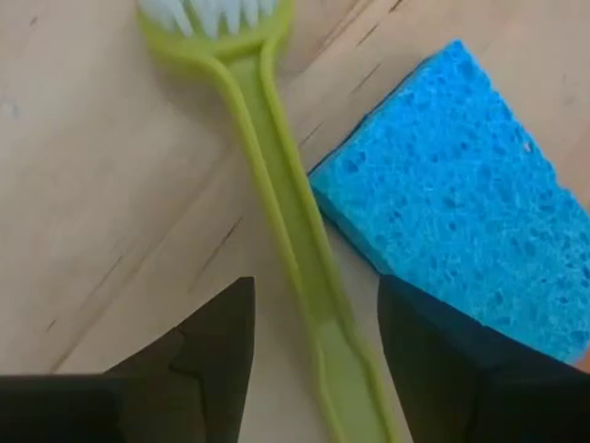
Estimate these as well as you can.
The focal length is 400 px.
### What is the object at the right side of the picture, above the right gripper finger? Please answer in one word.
Sponge

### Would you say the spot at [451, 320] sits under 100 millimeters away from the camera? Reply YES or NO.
YES

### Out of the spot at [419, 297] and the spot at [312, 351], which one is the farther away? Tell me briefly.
Looks like the spot at [312, 351].

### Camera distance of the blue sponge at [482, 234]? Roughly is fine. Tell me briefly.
Maybe 122 millimeters.

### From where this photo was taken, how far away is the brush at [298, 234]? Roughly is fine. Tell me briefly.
105 millimeters.

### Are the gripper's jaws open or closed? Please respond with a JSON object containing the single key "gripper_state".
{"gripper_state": "open"}

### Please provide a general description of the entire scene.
A green-handled brush with pale bristles and a bright blue porous sponge lie next to each other on a light wooden surface. The brush extends from the top of the view down to the bottom edge, with the sponge to its right. Two dark gripper fingers are visible at the bottom, positioned on either side of the brush handle.

